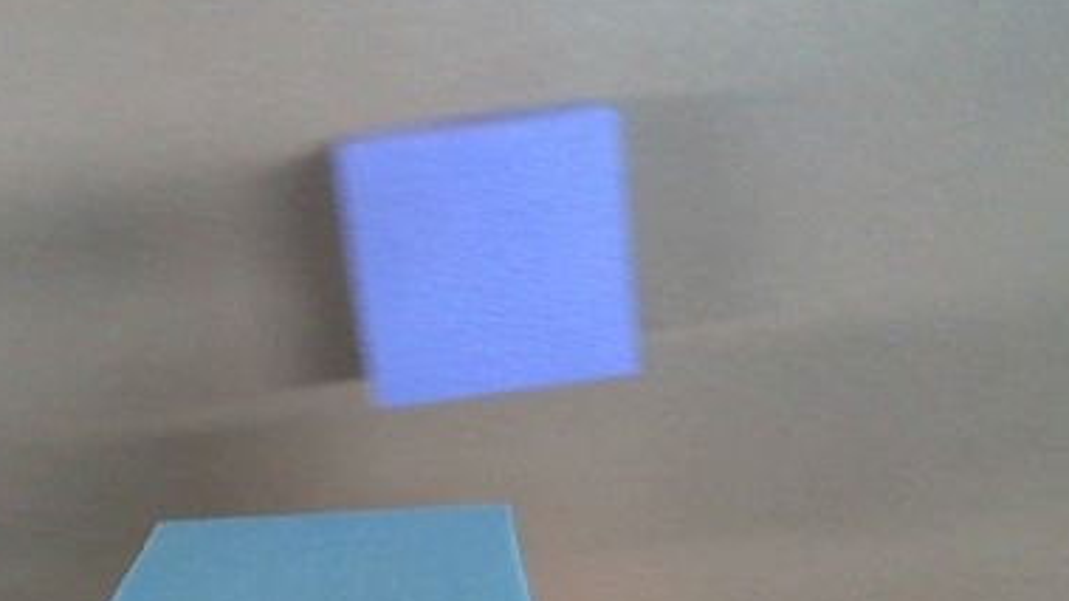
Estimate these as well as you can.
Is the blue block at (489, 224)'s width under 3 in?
yep

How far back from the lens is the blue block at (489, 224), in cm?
Somewhere near 23.6 cm.

